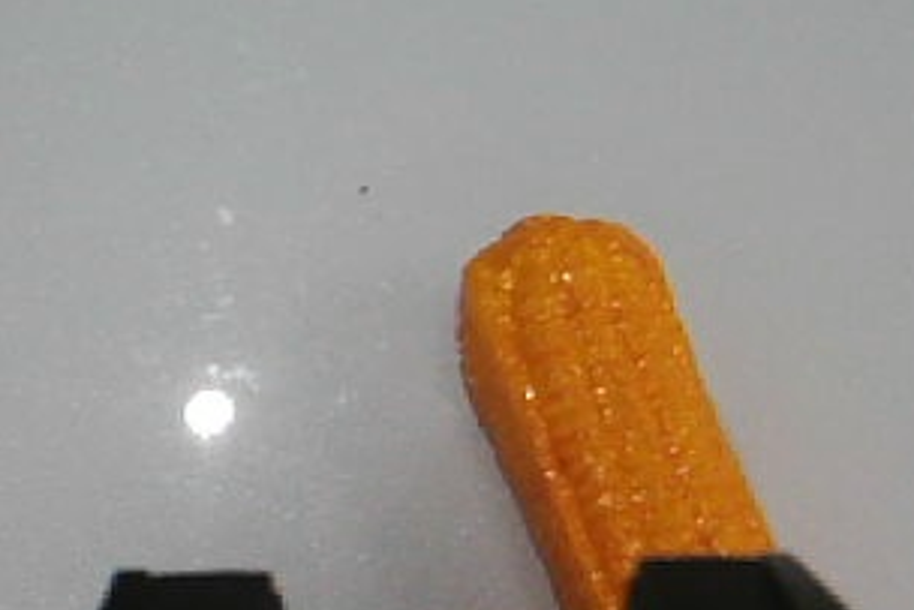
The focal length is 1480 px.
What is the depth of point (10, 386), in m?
0.351
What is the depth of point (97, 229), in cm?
37.5
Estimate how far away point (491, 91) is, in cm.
38.4
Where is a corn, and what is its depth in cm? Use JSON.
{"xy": [581, 368], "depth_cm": 28.7}
